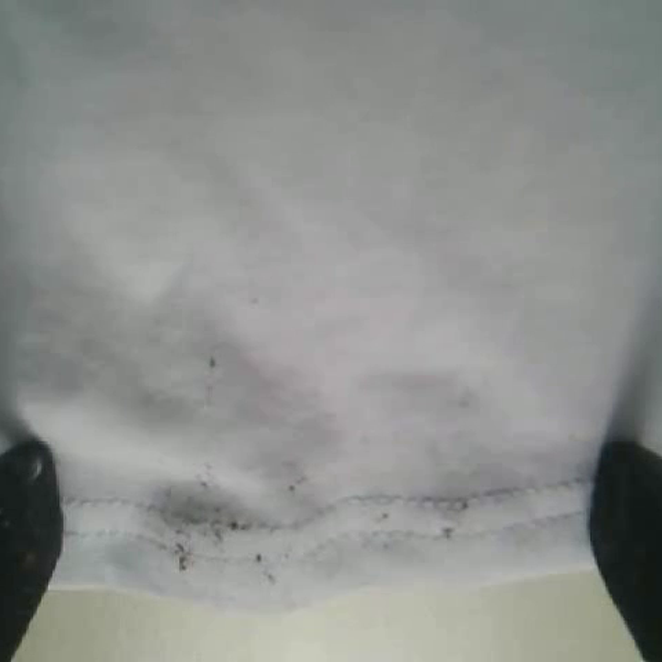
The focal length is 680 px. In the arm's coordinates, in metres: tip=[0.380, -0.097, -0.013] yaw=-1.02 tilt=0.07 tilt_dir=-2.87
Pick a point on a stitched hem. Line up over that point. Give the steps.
Stitched hem: pixel (327, 531)
Going straight down, the gripper lands at: (332, 487)
Error right in the picture: about -0.001 m
Error up in the picture: about -0.009 m
Picture right, in the arm's axes = (cos(yaw), sin(yaw)) = (cos(-1.02), sin(-1.02)) = (0.523, -0.852)
Picture up, in the arm's axes = (-sin(yaw), cos(yaw)) = (0.852, 0.523)
Move = error right * picture right + error up * picture up = -0.001 * (0.523, -0.852) + (-0.009) * (0.852, 0.523) = (-0.008, -0.004) m
Goal = tip + move = (0.380, -0.097) + (-0.008, -0.004) = (0.372, -0.101) m
Distance to move = sqrt((-0.008)^2 + (-0.004)^2) = 0.009 m
Lined up already (within 0.02 m)? 0.009 < 0.02, so yes
